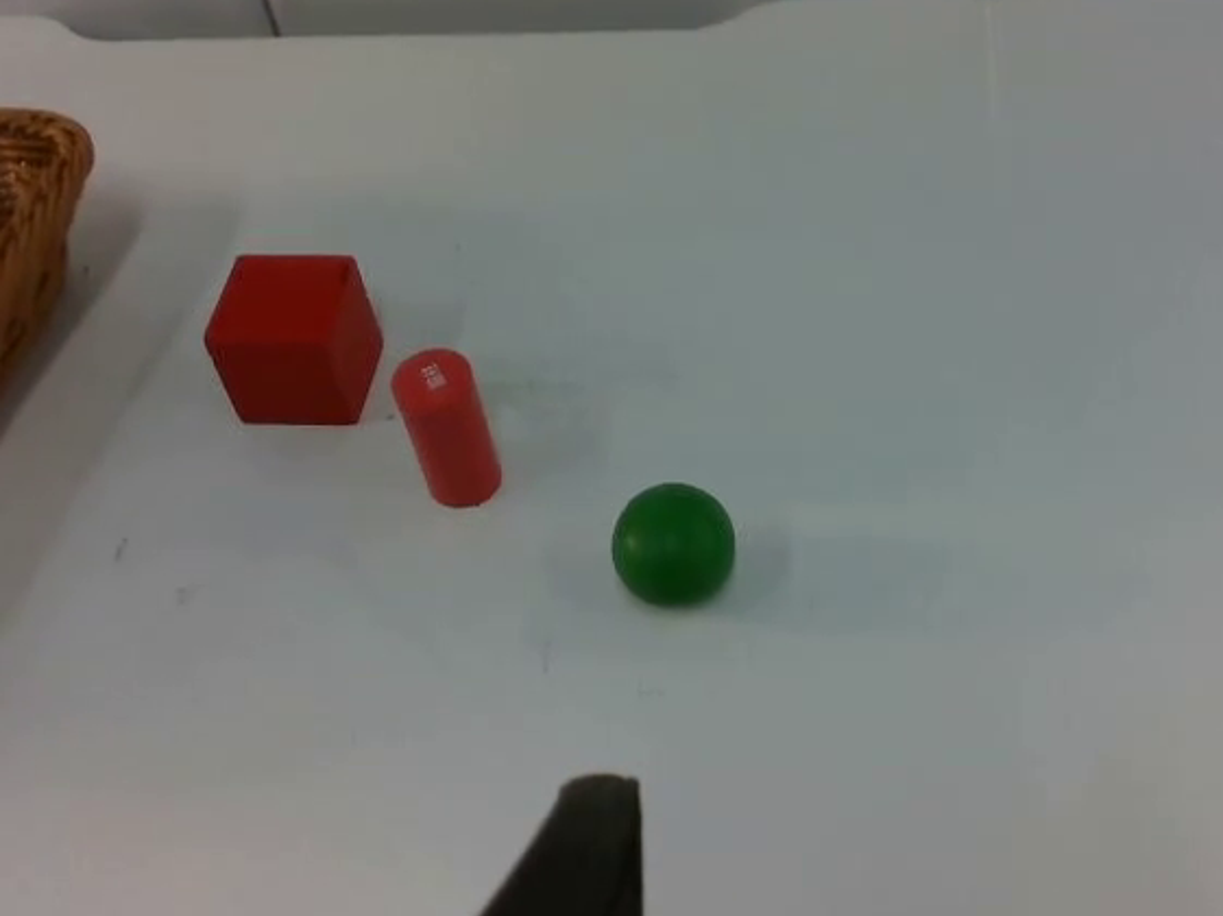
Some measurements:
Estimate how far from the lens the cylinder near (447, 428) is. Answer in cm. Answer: In this image, the depth of the cylinder near (447, 428) is roughly 48 cm.
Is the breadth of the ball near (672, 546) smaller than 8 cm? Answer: yes
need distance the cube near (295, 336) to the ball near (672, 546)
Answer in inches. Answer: Between the cube near (295, 336) and the ball near (672, 546), the distance is 7 in.
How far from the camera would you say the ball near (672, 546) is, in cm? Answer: In this image, the depth of the ball near (672, 546) is roughly 45 cm.
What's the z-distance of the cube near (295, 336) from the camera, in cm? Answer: The cube near (295, 336) appears at a camera distance of 50 cm.
